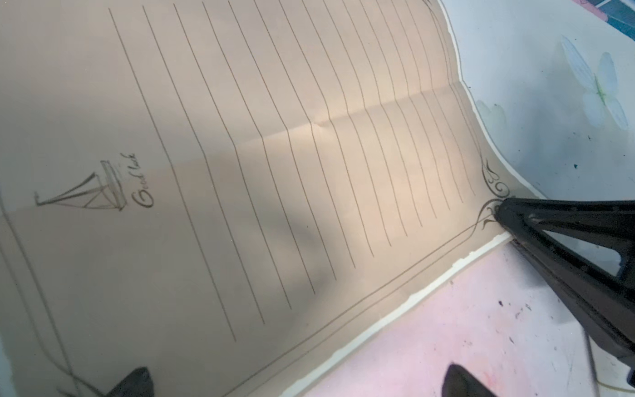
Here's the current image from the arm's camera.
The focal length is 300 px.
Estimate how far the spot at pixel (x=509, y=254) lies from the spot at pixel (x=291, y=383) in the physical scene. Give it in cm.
15.8 centimeters
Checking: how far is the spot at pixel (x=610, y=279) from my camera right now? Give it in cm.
14.6 centimeters
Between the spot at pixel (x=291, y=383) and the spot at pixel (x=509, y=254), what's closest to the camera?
The spot at pixel (x=291, y=383)
